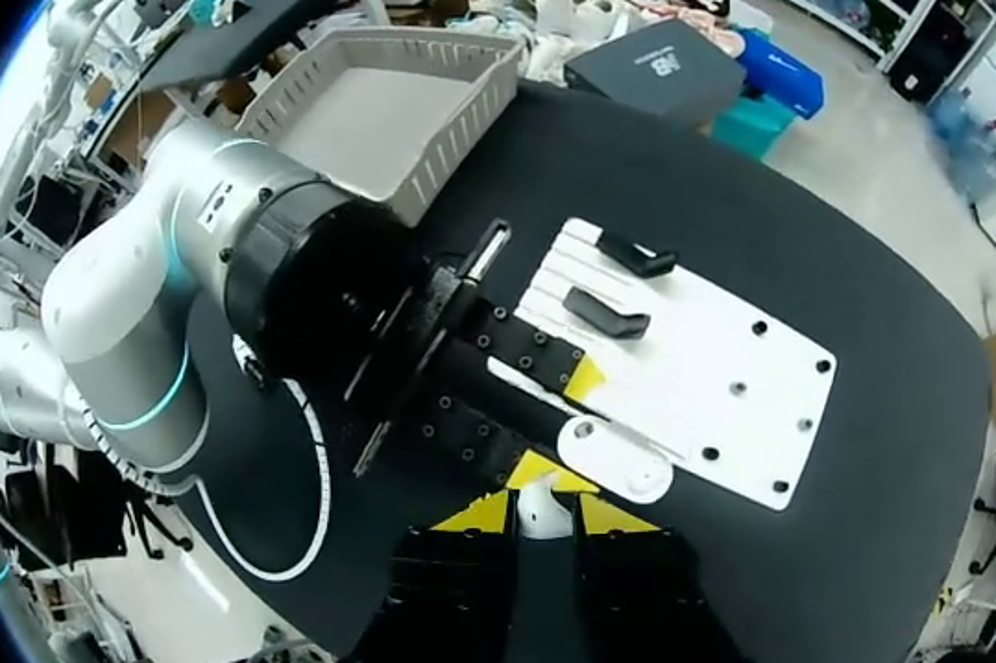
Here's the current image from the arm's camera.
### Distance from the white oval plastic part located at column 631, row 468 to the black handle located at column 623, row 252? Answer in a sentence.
The real-world distance between the black handle located at column 623, row 252 and the white oval plastic part located at column 631, row 468 is approximately 214 mm.

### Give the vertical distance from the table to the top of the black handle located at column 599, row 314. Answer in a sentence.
Measured up from the table, the highest point of the black handle located at column 599, row 314 is at 42 mm.

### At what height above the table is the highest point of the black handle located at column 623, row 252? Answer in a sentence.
Measured up from the table, the highest point of the black handle located at column 623, row 252 is at 41 mm.

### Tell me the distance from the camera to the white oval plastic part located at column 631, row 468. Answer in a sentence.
The image puts the white oval plastic part located at column 631, row 468 at a depth of 144 mm.

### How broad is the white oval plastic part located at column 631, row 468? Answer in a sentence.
Measured across, the white oval plastic part located at column 631, row 468 comes to 23 mm.

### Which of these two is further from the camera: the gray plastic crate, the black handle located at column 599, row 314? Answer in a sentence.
Of the gray plastic crate and the black handle located at column 599, row 314, the one sitting further away is the gray plastic crate.

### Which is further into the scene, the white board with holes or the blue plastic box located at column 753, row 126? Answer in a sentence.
From the camera's viewpoint, the farther of the white board with holes and the blue plastic box located at column 753, row 126 is the blue plastic box.

